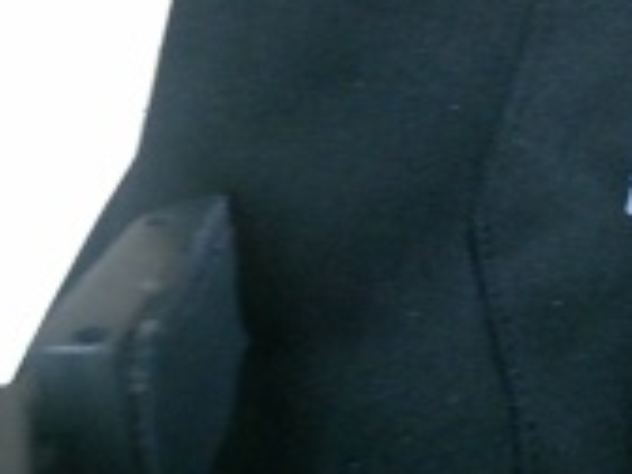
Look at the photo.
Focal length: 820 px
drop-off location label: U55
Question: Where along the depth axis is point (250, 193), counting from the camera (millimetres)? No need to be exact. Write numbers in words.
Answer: One hundred one millimetres

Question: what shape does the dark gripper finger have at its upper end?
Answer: it's angular, with a slanted top that comes to a corner.

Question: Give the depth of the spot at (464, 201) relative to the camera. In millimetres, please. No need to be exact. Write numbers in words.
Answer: Ninety-nine millimetres

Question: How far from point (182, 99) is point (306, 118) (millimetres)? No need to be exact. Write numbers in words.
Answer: Sixteen millimetres

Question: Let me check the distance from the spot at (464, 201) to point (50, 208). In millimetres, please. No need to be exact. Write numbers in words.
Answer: Sixty-two millimetres

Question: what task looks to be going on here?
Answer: probably handling dark fabric

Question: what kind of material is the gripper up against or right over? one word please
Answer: fabric

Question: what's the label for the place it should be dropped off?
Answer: the drop-off location label is U55.

